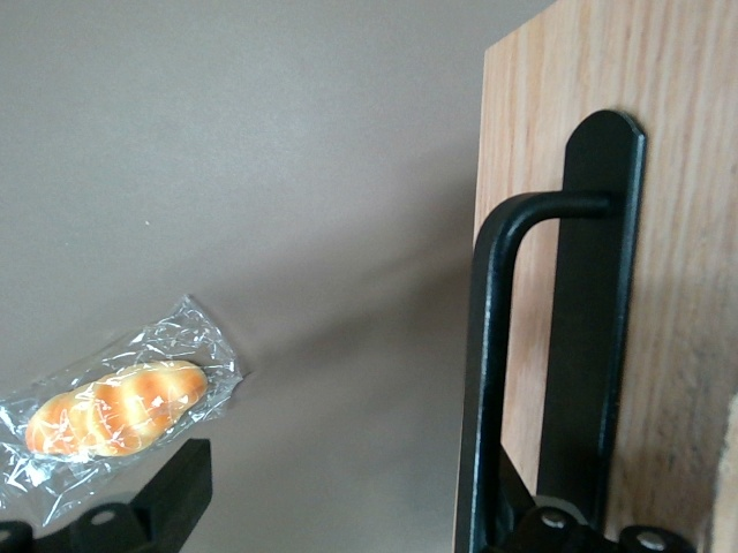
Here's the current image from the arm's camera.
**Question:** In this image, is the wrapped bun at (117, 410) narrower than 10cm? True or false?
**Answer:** true

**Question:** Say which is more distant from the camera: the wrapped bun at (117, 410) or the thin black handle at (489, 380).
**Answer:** The wrapped bun is further away.

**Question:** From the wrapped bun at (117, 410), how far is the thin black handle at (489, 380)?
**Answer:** Straight line: 30.9cm.

